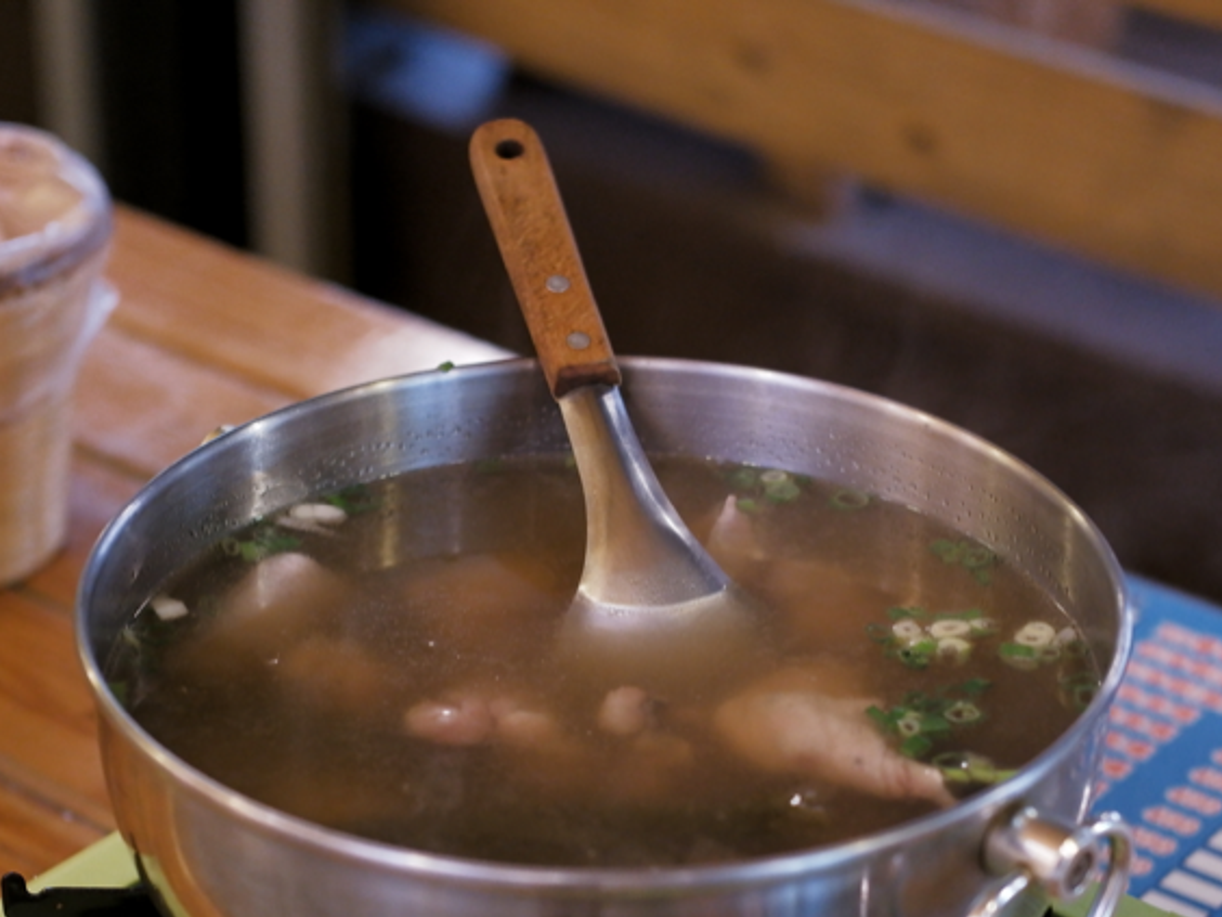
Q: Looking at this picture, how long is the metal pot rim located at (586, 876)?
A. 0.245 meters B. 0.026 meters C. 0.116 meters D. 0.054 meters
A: A.
